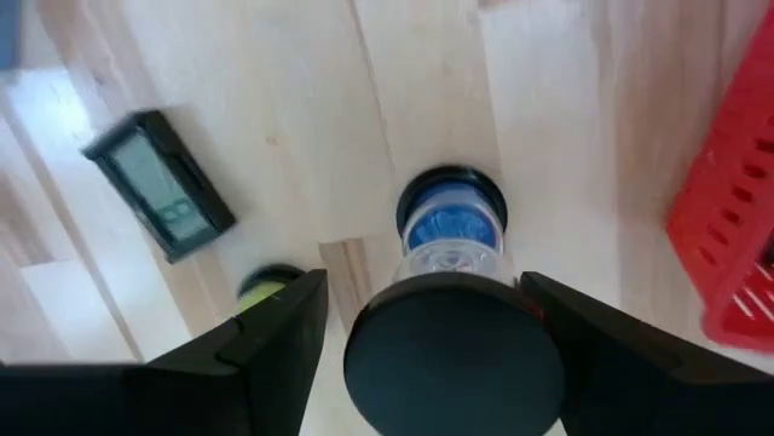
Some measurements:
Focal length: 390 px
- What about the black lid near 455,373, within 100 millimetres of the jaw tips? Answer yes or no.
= yes
